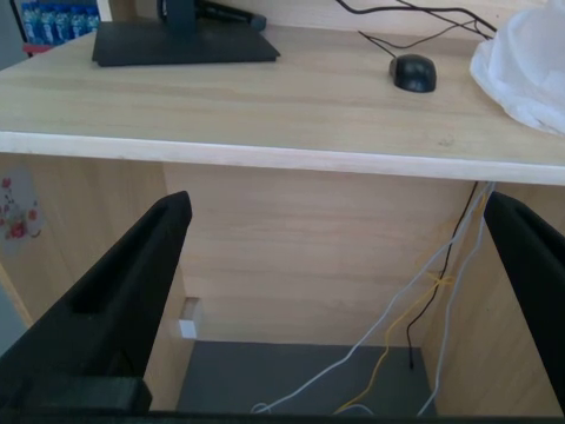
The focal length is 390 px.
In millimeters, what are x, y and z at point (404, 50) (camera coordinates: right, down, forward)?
(191, -254, 596)

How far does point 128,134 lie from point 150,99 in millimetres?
88

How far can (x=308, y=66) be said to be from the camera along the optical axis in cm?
51.1

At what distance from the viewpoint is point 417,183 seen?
33.97 inches

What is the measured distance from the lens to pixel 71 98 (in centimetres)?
39.1

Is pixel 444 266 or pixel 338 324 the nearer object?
pixel 444 266

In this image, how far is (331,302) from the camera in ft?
3.634

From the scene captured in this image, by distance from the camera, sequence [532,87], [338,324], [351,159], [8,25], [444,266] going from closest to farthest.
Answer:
[351,159] → [532,87] → [444,266] → [338,324] → [8,25]

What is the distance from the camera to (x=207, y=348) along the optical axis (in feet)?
3.956

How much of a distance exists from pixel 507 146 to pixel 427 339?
3.083ft

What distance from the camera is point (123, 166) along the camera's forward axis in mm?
687

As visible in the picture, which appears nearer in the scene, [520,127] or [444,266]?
[520,127]

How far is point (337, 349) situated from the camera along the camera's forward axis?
117.9 centimetres

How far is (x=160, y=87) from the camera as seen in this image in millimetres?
424

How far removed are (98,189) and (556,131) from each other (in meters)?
0.611

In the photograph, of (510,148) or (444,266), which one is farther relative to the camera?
(444,266)

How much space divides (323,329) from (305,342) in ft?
0.274

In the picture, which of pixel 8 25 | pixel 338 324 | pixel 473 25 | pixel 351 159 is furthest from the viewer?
pixel 8 25

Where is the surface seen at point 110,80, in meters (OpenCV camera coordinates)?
(-0.187, -0.143, 0.437)

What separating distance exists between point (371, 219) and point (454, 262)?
9.85 inches

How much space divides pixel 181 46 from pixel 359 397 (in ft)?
3.309

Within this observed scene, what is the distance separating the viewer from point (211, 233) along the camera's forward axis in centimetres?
98.3

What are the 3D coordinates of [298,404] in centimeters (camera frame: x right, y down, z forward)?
(4.5, 54.8, 108.4)
